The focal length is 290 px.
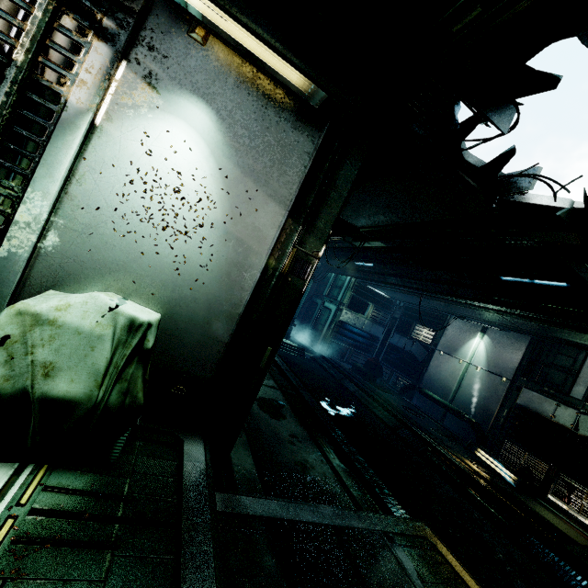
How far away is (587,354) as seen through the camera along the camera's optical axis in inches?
350

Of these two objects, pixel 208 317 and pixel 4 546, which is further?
pixel 208 317

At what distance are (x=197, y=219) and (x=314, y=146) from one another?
1.27m

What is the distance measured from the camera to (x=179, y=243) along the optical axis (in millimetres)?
2459

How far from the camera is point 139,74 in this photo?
2.19 metres

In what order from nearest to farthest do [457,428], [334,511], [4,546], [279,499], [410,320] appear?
[4,546] → [279,499] → [334,511] → [457,428] → [410,320]

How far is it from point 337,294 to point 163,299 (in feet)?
46.3

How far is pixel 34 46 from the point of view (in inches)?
77.7

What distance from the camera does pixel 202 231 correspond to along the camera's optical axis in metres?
2.50

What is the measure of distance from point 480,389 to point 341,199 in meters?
11.5

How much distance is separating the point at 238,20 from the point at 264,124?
2.20 ft

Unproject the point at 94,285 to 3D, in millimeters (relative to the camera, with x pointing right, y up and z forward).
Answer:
(-1562, 68, 2299)

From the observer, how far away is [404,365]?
14758 millimetres

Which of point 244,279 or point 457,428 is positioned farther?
point 457,428

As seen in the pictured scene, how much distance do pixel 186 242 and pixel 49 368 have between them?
1.21m

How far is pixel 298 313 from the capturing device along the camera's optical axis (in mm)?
18656

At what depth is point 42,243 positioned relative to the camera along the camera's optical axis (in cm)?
215

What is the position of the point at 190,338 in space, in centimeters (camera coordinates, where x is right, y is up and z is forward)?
(-92, -40, 261)

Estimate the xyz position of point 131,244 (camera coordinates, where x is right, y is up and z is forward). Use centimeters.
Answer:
(-129, 39, 234)

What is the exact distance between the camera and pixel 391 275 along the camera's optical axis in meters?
12.1

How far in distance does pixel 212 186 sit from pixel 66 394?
179cm

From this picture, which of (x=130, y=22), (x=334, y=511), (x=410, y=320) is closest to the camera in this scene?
(x=130, y=22)

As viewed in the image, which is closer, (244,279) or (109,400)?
(109,400)
